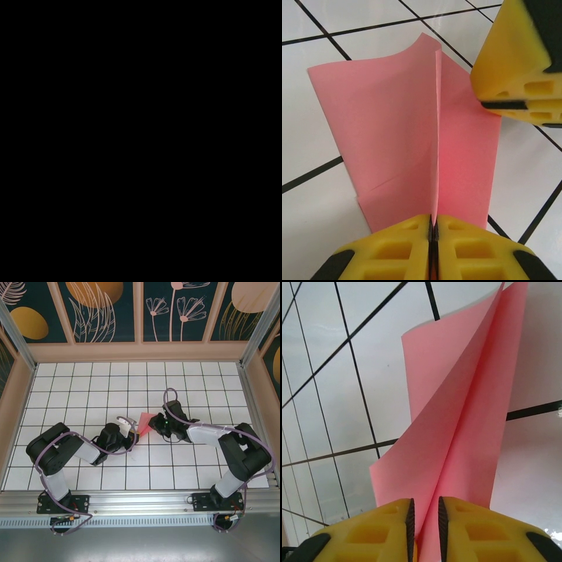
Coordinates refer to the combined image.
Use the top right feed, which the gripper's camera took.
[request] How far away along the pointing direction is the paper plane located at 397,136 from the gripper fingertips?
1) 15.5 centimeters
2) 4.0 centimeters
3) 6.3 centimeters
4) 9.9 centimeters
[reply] 3
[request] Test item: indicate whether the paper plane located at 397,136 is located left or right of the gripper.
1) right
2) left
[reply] 2
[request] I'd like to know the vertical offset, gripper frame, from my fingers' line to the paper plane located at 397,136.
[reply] up 1.0 centimeters
